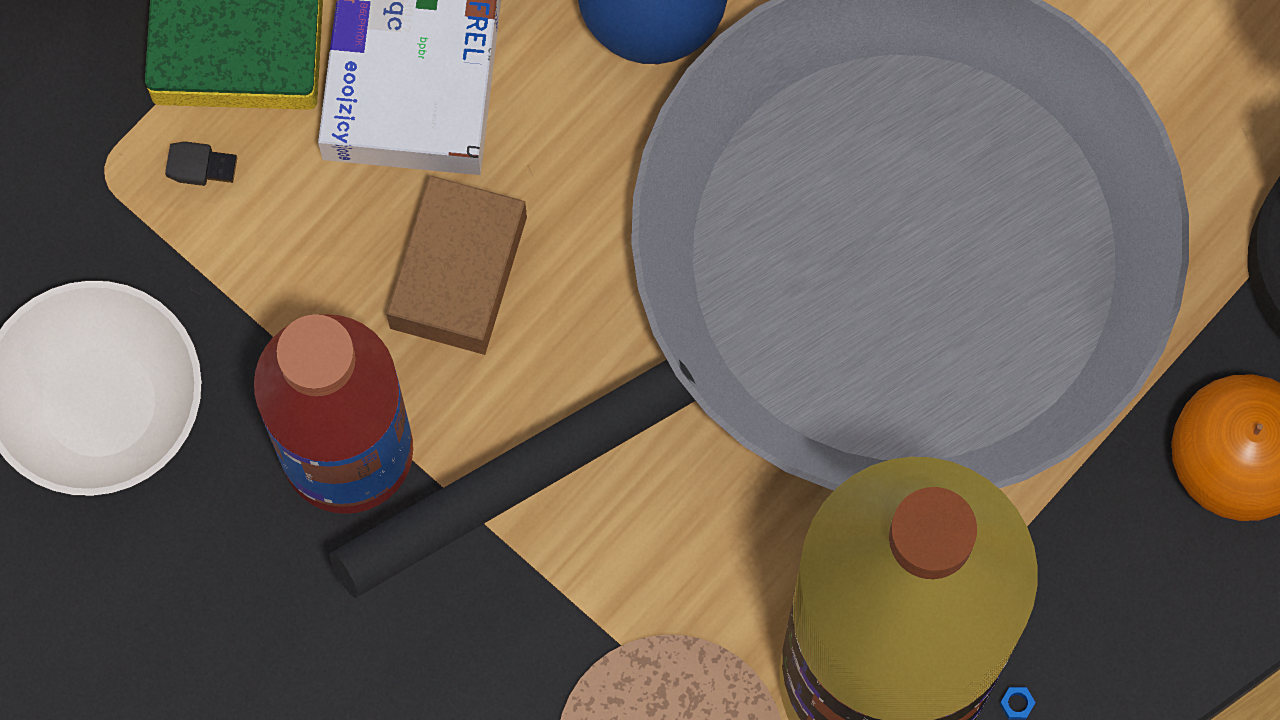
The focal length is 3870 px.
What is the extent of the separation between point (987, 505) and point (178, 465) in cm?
42.4

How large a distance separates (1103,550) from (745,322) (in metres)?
0.184

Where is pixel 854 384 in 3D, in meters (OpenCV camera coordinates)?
(0.094, 0.011, 1.686)

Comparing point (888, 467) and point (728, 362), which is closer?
point (888, 467)

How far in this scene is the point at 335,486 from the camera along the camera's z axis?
1.623 meters

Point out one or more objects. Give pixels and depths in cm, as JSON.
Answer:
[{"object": "pan", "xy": [877, 255], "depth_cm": 170.0}, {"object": "box", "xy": [457, 265], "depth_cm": 167.6}]

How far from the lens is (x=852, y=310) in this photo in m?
1.694

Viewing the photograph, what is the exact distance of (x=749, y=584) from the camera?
1668 mm

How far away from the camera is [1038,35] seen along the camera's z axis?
169.6 centimetres

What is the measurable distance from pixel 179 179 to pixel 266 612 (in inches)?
7.77

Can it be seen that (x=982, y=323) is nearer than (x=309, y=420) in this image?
No

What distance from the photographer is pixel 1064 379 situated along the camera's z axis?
5.533 feet

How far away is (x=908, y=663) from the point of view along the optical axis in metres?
1.411

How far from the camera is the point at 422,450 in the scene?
5.521ft

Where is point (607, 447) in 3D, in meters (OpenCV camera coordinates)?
(-0.014, 0.037, 1.636)

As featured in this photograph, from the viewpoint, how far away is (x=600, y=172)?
1.714 meters

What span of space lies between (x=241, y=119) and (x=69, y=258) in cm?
9.8
